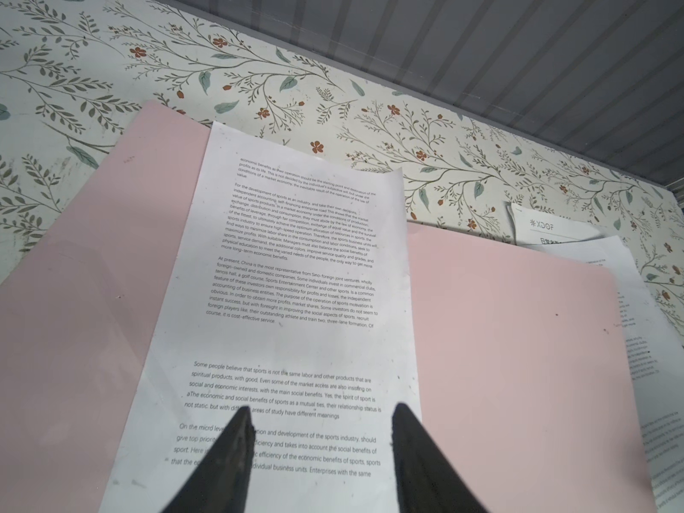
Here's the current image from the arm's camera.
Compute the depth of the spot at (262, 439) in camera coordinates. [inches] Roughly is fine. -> 8 in or so.
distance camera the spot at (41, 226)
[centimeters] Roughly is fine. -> About 20 cm from the camera.
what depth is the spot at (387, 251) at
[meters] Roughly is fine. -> Roughly 0.31 m from the viewpoint.
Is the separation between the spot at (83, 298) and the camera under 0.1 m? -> no
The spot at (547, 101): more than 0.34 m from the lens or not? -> yes
